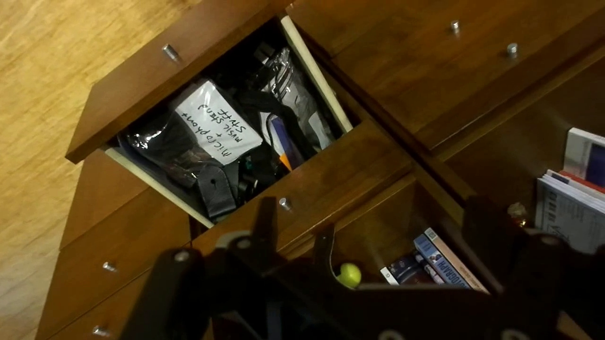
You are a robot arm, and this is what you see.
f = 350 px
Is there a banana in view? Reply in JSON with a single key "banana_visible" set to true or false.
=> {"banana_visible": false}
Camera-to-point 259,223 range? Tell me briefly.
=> That's 13.2cm.
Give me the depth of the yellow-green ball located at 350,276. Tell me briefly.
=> The depth is 51.3cm.
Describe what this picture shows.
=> Wooden furniture with metal knobs stands on a light wood-look floor, with one drawer pulled open to show bags and dark items, and books and a small yellow-green object nearby.
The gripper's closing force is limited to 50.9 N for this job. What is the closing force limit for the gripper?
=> 50.9 N
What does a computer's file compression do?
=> It encodes data more compactly so that a file takes up less storage space.
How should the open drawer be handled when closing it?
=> Push its front in slowly and evenly, after making sure nothing inside sticks up over the edges.
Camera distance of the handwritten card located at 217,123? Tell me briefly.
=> The depth is 49.6cm.
